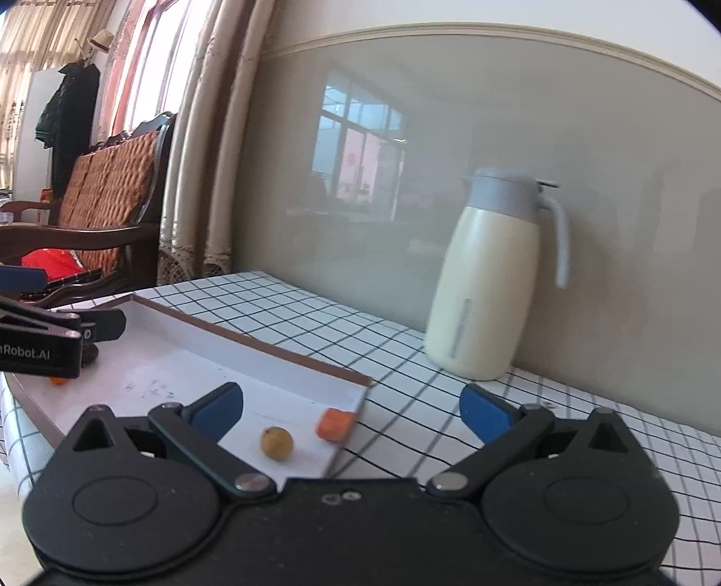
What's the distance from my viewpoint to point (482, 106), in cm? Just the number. 45.2
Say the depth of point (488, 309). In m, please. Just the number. 0.396
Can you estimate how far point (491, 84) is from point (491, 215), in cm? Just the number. 26.6
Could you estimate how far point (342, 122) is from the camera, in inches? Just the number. 23.5
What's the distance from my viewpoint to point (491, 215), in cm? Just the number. 38.2
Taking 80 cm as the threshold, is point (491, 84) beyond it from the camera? No.
